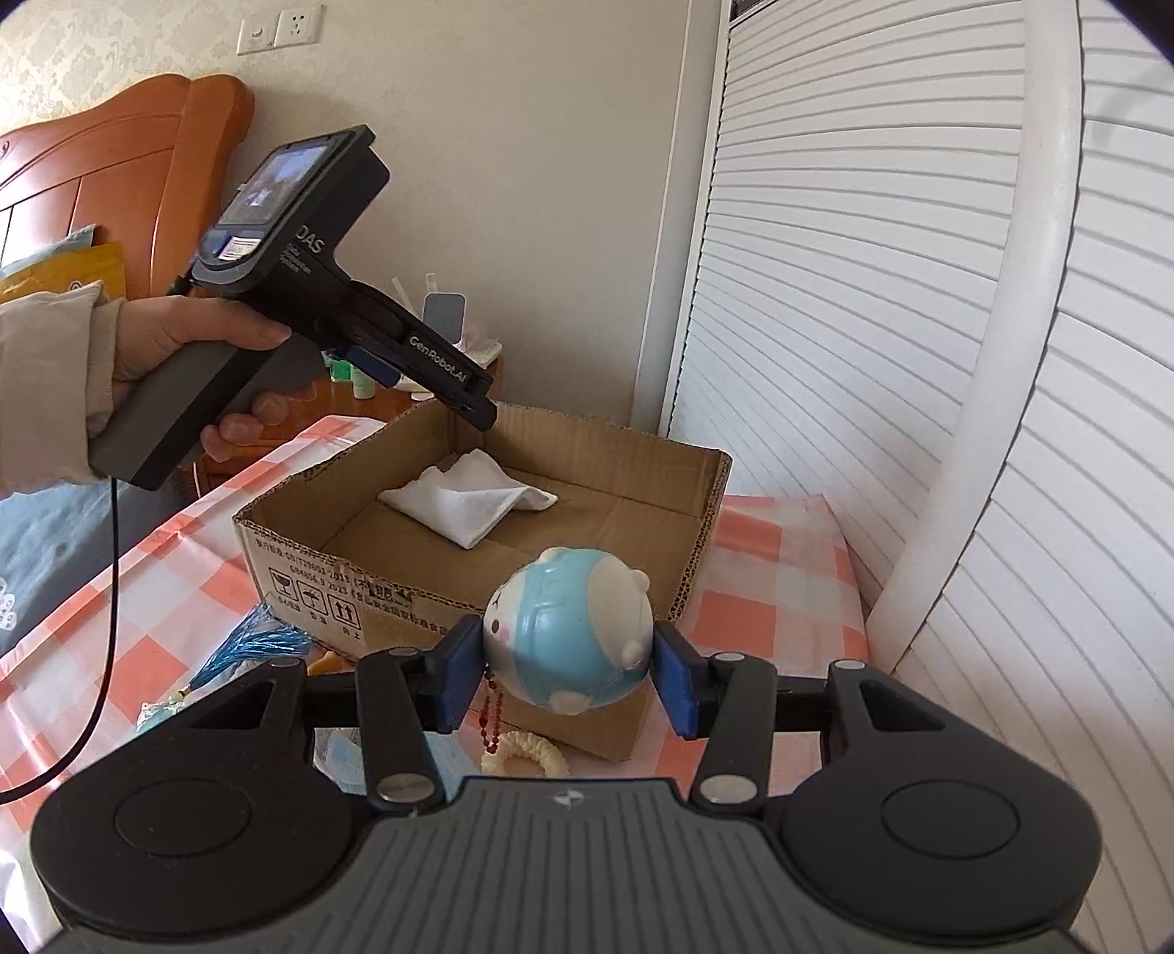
[request] By the rule that equal-sized things look smaller with distance, which of two equal-sized objects at these positions would seem smallest, the cream scrunchie or the blue-white plush toy?
[reply] The cream scrunchie
[request] To bring the camera into contact with one of the cream scrunchie or the blue-white plush toy, which needs less travel?
[reply] The blue-white plush toy
